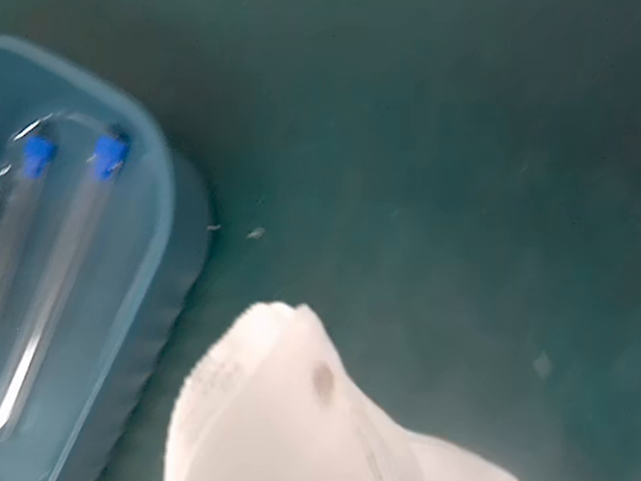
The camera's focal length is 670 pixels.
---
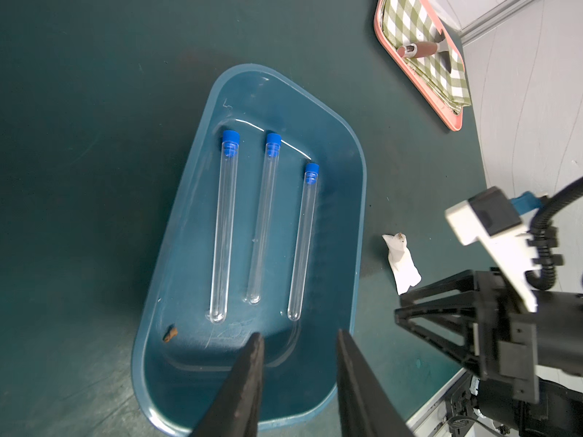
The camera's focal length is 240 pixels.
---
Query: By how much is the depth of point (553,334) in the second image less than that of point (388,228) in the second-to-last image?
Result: 5 in
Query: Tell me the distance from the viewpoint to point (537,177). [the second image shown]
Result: approx. 22 in
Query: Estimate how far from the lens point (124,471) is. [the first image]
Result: approx. 12 in
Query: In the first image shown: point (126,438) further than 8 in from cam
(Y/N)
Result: Y
